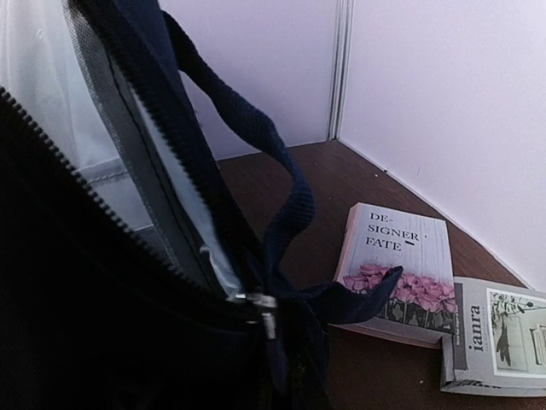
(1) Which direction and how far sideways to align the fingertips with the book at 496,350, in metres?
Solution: 0.260 m right
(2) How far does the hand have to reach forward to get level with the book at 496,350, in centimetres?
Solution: 9.3 cm
